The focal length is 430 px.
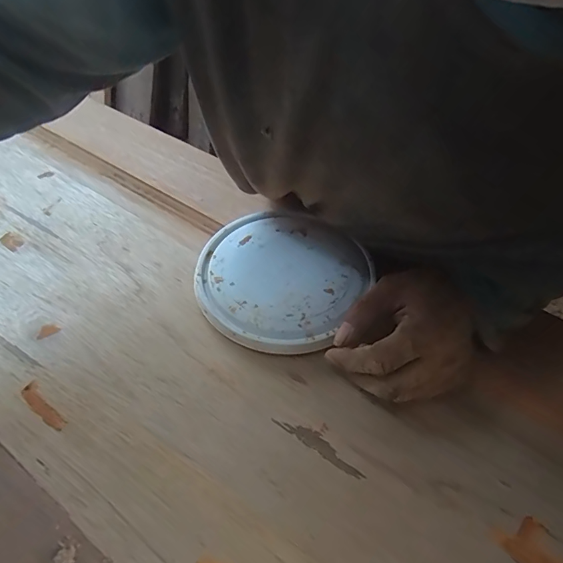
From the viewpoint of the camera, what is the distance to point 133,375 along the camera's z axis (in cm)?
36.3

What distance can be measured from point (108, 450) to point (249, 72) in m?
0.284

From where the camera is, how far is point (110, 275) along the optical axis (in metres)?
0.434

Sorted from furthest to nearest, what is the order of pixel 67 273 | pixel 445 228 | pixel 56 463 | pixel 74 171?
pixel 74 171 > pixel 67 273 > pixel 56 463 > pixel 445 228

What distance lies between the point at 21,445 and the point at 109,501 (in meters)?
0.083

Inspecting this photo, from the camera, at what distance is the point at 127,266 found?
0.444 m

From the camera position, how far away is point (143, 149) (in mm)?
580

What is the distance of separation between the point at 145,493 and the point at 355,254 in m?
0.278

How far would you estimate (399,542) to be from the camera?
11.23 inches

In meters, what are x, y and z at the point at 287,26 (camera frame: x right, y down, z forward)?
(0.003, -0.134, 0.226)

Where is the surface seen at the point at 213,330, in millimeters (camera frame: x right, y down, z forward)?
(-62, 45, 392)

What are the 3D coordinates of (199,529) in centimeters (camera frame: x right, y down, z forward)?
(-5.5, 16.4, 28.5)

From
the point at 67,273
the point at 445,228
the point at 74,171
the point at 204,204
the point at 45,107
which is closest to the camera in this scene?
the point at 445,228

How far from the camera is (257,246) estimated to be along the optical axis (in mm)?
438

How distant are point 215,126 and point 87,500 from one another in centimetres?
28.7

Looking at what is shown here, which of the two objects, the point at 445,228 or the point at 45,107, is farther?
the point at 45,107

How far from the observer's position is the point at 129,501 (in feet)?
0.974

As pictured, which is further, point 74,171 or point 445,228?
point 74,171

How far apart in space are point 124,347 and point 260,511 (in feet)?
0.597

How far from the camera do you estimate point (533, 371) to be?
1.222 feet

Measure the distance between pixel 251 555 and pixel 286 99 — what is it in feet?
0.951

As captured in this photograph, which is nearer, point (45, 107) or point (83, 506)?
point (83, 506)

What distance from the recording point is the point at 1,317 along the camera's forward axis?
1.289 ft
